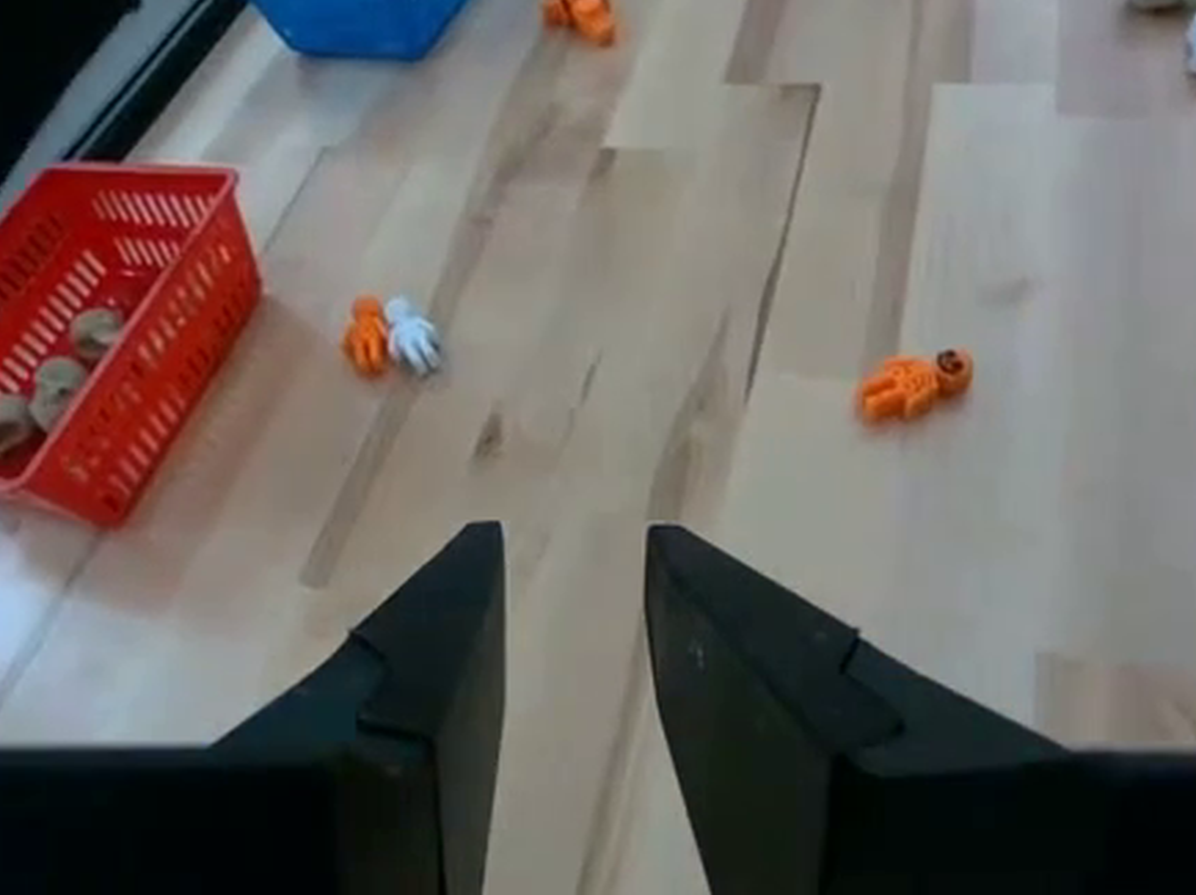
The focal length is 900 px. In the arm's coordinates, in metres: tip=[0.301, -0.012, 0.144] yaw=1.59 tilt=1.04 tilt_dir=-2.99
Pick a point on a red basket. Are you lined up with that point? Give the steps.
Red basket: pixel (59, 342)
Going straight down, the gripper lands at: (671, 850)
Error right in the image ~ -0.249 m
Error up in the image ~ 0.220 m
Image right, in the arm's axes = (cos(yaw), sin(yaw)) = (cos(1.59), sin(1.59)) = (-0.019, 1.000)
Image up, in the arm's axes = (-sin(yaw), cos(yaw)) = (-1.000, -0.019)
Move = error right * image right + error up * image up = -0.249 * (-0.019, 1.000) + 0.220 * (-1.000, -0.019) = (-0.215, -0.253) m
New position = tip + move = (0.301, -0.012) + (-0.215, -0.253) = (0.086, -0.265) m
Distance to move = sqrt((-0.215)**2 + (-0.253)**2) = 0.332 m
Lined up (within 0.02 m)? 0.332 >= 0.02, so no
